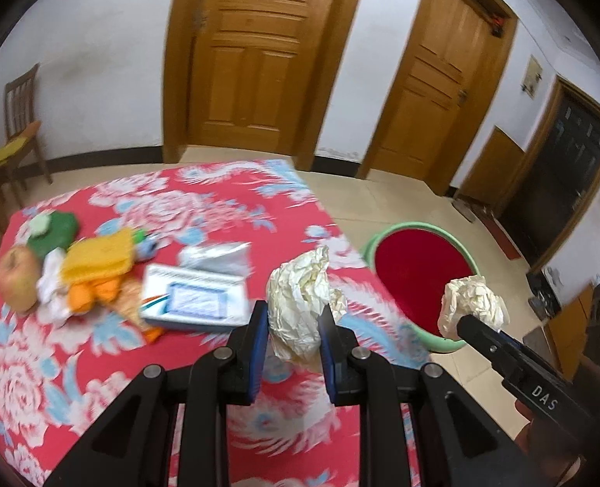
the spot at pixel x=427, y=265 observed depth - 45.7 centimeters
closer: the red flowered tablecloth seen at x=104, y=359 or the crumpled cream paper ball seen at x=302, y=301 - the crumpled cream paper ball
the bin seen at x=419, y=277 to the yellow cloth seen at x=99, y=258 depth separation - 33.6 centimeters
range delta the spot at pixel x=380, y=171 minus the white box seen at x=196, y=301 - 170.9 centimeters
